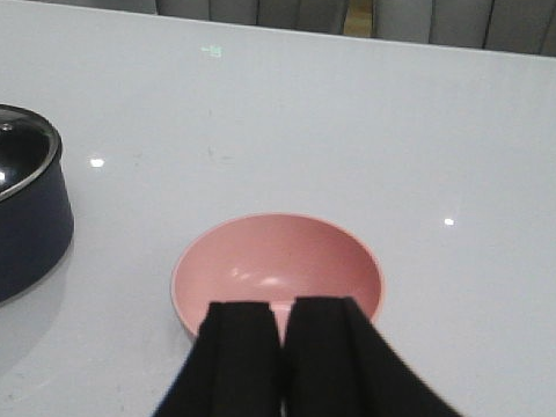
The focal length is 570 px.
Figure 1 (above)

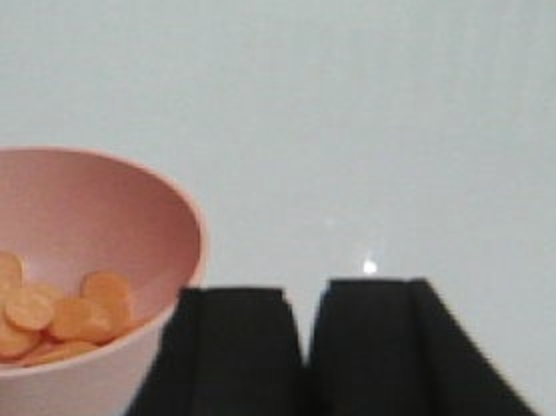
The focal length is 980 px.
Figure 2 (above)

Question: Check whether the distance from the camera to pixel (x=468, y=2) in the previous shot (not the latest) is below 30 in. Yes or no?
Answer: no

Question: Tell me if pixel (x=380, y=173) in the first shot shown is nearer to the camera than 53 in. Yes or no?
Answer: yes

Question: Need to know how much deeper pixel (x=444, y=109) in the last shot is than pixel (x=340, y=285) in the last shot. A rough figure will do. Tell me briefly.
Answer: Something like 19 in.

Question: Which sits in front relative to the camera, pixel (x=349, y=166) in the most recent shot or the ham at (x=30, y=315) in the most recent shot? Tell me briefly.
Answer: That would be the ham at (x=30, y=315) in the most recent shot.

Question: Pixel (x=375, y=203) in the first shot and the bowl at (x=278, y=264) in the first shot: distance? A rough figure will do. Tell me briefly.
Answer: It comes to 6 in.

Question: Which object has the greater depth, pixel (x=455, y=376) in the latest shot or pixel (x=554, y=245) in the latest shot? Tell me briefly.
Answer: Pixel (x=554, y=245) in the latest shot, by depth.

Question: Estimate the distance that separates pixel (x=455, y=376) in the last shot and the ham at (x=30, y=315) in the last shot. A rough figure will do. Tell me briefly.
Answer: Somewhere around 12 in.

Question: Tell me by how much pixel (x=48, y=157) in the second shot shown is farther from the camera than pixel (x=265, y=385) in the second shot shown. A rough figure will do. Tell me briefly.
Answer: I'd say 12 in.

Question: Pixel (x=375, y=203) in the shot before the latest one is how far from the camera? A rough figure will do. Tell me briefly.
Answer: Approximately 21 in.

